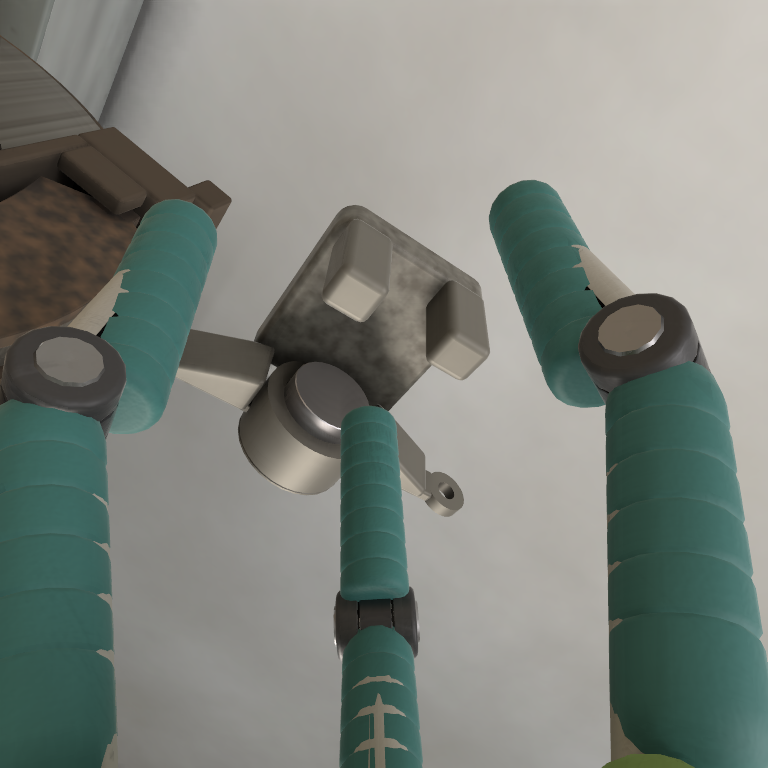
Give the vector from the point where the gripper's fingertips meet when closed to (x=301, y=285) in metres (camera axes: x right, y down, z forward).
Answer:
(-0.034, -0.035, 0.174)

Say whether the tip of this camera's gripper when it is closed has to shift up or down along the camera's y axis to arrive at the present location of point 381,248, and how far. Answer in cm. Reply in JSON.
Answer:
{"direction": "up", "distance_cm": 4.6}

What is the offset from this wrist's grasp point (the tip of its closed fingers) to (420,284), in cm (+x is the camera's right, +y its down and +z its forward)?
(2.2, -3.5, 17.0)

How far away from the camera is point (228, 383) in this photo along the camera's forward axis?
30.6cm

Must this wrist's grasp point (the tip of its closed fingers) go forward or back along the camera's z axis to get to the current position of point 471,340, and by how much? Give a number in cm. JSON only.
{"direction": "forward", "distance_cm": 13.9}

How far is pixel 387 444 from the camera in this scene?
0.151 m

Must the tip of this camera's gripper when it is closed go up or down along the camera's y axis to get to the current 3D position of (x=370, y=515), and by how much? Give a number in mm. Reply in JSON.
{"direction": "down", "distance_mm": 38}

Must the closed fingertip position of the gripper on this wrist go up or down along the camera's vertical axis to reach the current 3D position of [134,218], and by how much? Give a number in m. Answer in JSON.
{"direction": "up", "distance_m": 0.048}

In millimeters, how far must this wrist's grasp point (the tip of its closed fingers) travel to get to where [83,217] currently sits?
134

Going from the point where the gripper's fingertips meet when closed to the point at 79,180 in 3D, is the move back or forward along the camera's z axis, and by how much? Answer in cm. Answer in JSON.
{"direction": "forward", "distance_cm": 8.8}

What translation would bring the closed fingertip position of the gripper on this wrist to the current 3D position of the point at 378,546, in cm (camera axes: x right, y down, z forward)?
(0.4, 4.4, 0.0)

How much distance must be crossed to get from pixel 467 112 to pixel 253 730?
3.112 feet

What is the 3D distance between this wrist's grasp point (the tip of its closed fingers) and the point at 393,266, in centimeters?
17.1

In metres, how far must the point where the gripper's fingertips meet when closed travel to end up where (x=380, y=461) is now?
0.033

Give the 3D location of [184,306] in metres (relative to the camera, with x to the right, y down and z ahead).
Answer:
(-0.031, -0.012, 0.102)

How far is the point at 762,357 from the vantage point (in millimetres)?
513

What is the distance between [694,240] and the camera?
489 mm

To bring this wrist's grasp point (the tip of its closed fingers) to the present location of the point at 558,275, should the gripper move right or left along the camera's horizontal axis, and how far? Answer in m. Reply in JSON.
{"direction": "right", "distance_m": 0.031}

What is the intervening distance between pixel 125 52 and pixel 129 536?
59.8 centimetres

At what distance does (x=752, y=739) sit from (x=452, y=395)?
1.853ft
